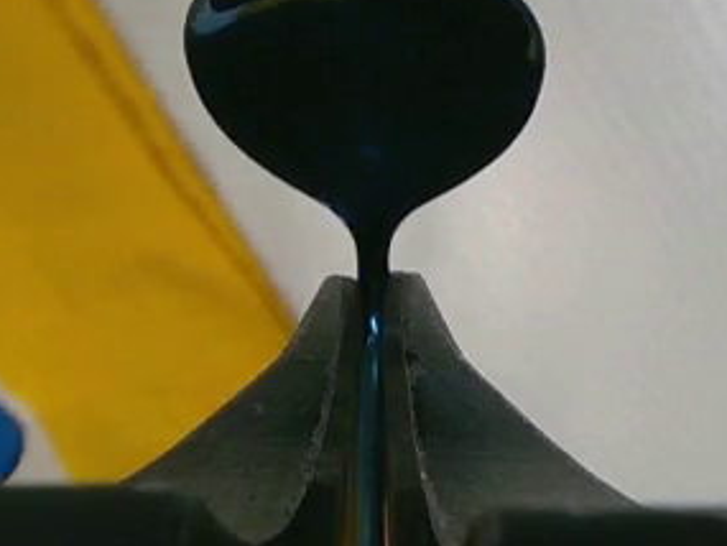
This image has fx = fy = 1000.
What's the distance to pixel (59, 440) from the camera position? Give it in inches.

12.1 inches

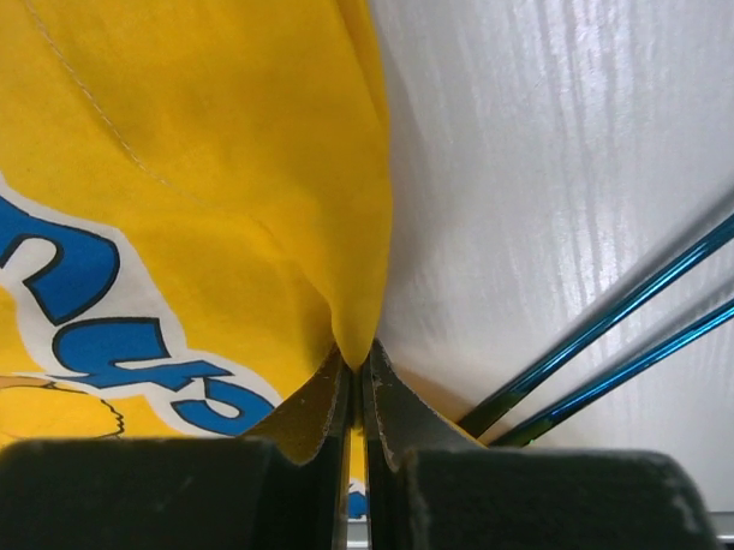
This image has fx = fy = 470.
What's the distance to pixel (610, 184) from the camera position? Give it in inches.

4.0 inches

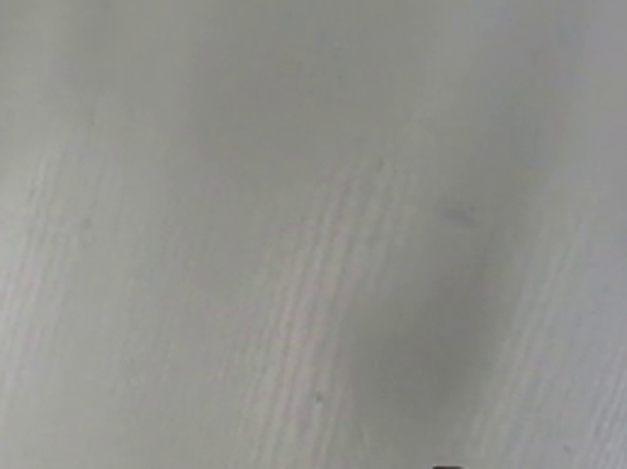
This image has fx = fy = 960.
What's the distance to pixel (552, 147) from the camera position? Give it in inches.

11.7 inches

